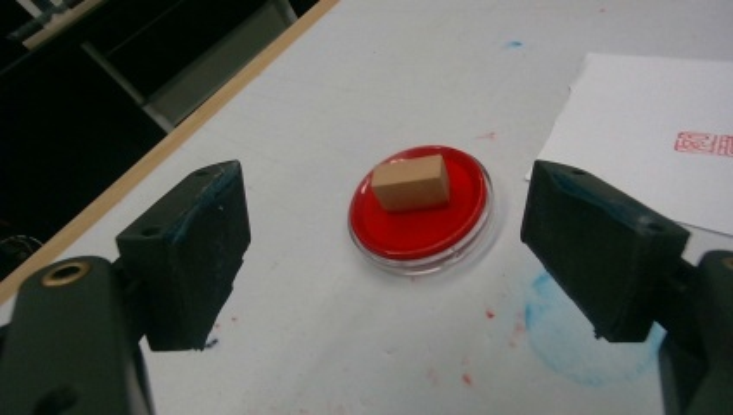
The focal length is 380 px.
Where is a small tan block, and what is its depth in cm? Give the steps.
Position in the image: (412, 182)
Edges: (406, 160), (413, 208)
Span in pixels = √((413 − 406)² + (208 − 160)²) = 49 px
Physical span ≈ 2.5 cm
Depth = focal length × physical span / span in pixels = 380 × 2.5 / 49 = 19.4 cm
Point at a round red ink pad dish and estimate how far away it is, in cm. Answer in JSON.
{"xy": [467, 215], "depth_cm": 18.3}
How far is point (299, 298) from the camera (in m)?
0.210
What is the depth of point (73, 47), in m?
1.057
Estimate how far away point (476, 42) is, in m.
0.296
